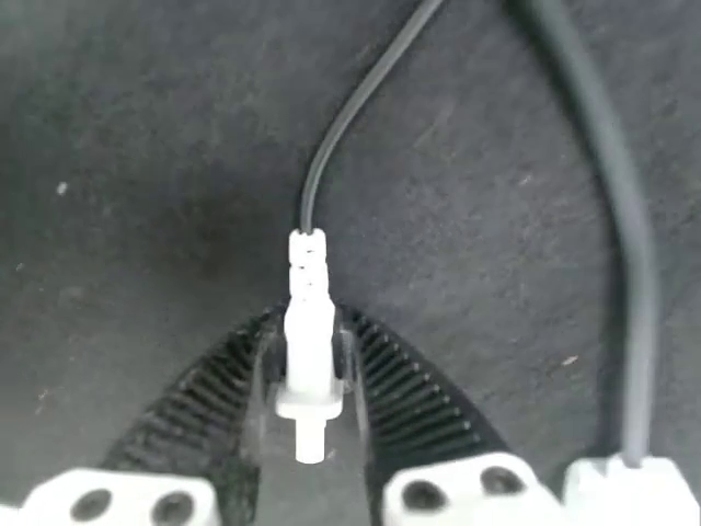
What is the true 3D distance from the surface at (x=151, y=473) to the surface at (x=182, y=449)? 0.7 cm
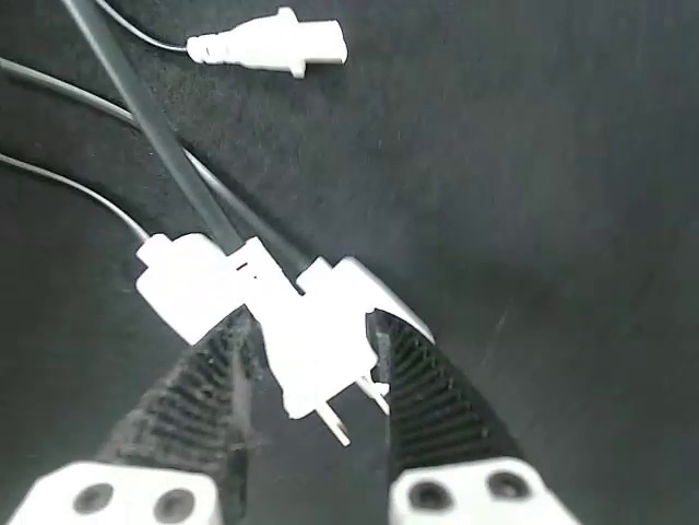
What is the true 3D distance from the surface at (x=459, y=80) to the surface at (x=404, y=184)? 4.3 cm
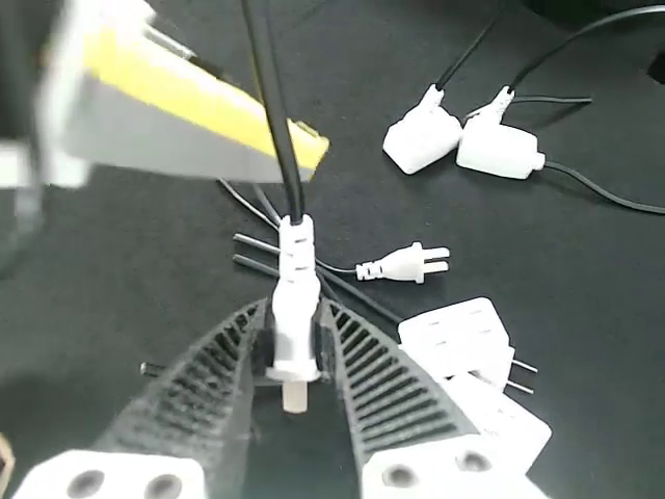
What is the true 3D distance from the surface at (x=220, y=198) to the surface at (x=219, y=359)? 20.3 cm
